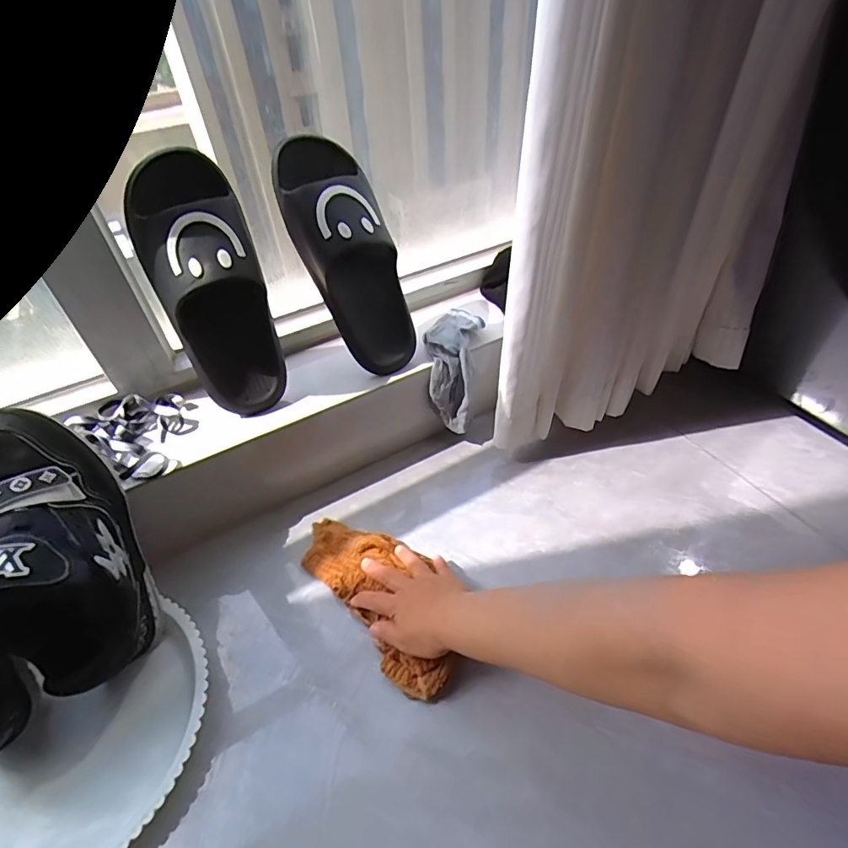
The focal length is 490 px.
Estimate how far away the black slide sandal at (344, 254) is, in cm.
56.8
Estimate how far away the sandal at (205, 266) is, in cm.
52.3
